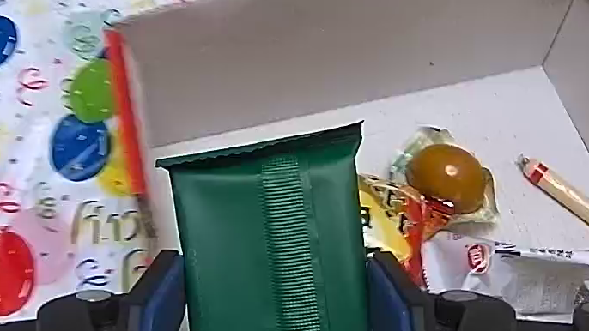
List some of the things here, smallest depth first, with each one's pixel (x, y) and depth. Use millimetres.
- yellow snack packet: [392, 213]; 287 mm
- brown round packaged snack: [448, 174]; 335 mm

